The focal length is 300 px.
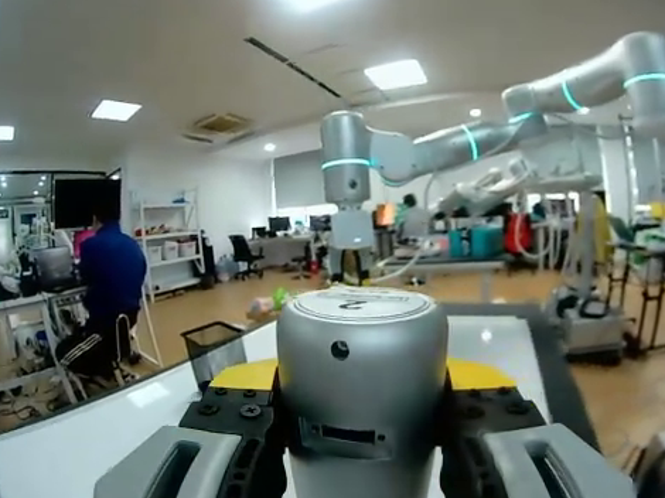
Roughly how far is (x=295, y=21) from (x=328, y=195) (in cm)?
216.7

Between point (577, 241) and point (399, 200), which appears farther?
point (399, 200)

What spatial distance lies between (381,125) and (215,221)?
136.85 inches

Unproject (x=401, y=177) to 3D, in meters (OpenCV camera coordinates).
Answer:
(0.141, -0.148, 0.596)

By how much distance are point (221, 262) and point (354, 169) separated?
5313 millimetres

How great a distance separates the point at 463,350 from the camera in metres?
0.49

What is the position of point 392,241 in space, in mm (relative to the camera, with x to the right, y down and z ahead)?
(1061, -134, 5237)

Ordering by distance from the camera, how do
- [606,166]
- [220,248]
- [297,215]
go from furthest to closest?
[297,215], [220,248], [606,166]

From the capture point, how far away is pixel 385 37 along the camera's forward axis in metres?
2.19

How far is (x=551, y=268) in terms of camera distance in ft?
12.28

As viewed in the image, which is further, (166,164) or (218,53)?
(166,164)

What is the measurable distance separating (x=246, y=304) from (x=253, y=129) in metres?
2.83

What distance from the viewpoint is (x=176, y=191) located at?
472.2 cm

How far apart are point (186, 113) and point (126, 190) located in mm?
1707

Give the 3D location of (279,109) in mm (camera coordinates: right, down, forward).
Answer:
(-794, -1951, 3883)

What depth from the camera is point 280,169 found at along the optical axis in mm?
6104

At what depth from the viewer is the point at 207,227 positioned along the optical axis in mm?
5269

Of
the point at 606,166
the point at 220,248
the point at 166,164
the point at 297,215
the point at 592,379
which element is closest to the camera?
the point at 592,379

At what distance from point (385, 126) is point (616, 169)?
152.28 inches

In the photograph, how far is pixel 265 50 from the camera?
226.6 centimetres

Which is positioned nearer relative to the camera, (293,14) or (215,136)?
(293,14)

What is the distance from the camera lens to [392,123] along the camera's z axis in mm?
4530

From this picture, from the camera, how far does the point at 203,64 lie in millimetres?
2341
